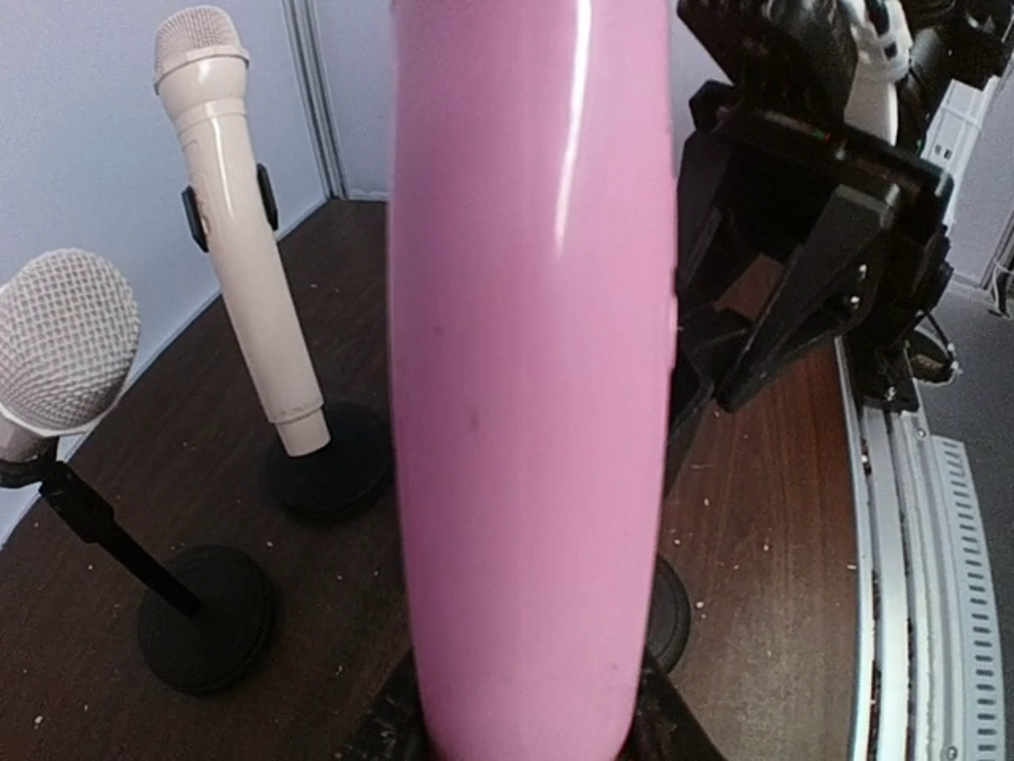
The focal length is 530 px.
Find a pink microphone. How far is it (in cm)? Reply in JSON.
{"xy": [533, 205], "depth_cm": 4.6}
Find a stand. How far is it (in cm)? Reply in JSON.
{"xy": [325, 484], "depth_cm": 36.9}
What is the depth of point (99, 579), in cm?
32.4
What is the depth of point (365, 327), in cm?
52.1
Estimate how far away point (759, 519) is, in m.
0.351
